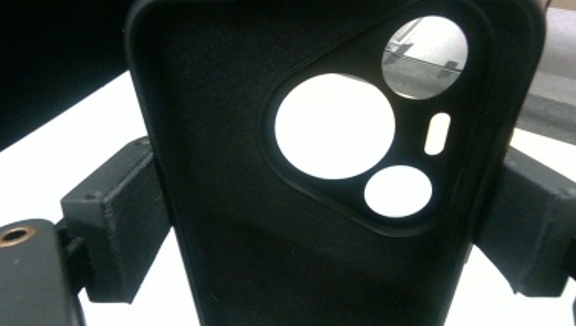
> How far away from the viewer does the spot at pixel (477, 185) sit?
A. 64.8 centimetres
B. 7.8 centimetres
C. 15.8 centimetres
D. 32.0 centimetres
B
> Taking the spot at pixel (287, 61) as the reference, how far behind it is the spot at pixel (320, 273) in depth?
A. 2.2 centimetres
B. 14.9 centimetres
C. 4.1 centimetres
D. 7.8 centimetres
A
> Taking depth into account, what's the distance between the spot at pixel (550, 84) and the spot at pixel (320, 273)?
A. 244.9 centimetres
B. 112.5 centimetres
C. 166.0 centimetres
C
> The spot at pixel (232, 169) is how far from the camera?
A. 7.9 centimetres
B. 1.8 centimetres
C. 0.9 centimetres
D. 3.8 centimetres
A
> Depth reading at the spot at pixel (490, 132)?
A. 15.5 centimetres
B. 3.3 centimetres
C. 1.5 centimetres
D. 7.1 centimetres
D
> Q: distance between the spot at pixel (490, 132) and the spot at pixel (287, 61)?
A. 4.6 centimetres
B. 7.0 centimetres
A
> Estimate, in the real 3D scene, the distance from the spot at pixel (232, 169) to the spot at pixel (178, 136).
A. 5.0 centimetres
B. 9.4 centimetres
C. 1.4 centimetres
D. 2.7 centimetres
C
